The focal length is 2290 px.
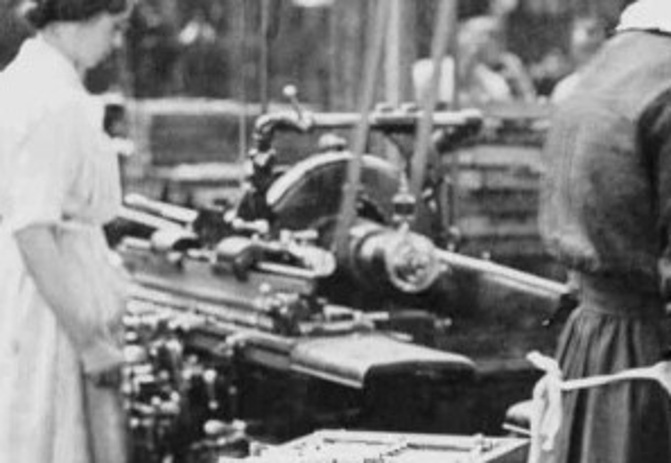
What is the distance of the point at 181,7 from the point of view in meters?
16.1

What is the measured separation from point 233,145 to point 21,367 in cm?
390

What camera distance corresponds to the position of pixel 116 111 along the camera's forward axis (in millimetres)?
7140

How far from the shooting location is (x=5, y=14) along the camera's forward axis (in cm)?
1361

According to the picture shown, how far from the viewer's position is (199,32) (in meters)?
14.5

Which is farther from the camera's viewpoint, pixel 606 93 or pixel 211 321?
pixel 211 321

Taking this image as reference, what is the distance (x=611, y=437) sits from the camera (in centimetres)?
253

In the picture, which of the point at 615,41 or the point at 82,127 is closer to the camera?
the point at 615,41

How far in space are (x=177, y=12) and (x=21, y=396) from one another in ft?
35.9

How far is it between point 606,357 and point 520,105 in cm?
530

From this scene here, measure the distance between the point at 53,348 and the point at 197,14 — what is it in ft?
35.8

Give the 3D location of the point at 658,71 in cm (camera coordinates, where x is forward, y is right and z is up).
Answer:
(240, 34, 17)

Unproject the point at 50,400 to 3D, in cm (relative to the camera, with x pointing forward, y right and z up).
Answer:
(451, -56, -34)

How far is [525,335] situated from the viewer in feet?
16.0

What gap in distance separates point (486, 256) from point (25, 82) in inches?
68.1

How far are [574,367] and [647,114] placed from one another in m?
0.35

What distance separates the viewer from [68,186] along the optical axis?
4.44 m

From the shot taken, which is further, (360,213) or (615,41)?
(360,213)

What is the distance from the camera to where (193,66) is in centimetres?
1473

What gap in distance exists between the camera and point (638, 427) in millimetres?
2504

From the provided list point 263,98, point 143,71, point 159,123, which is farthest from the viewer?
point 143,71

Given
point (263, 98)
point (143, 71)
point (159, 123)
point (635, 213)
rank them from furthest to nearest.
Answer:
1. point (143, 71)
2. point (159, 123)
3. point (263, 98)
4. point (635, 213)

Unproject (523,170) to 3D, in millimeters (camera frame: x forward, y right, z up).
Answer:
(6656, 544, 177)
